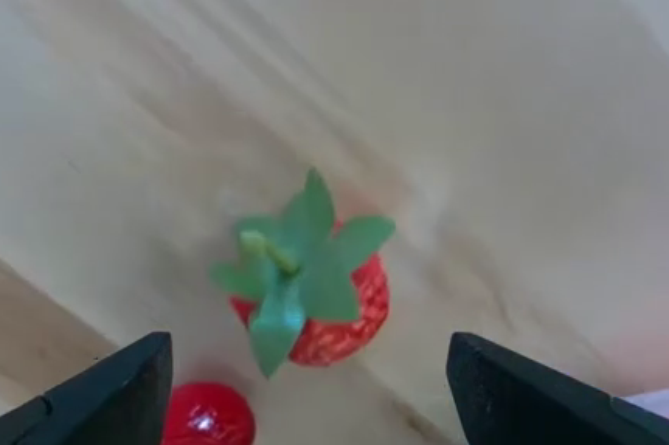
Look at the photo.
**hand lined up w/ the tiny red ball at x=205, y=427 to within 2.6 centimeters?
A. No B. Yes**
A

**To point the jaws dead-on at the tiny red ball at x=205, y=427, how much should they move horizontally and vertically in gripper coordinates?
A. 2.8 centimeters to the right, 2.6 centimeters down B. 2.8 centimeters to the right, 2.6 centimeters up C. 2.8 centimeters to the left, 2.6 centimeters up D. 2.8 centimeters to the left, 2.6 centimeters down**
D

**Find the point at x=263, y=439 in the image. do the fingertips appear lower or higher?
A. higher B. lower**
A

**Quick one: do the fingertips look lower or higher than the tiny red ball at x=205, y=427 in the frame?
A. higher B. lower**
A

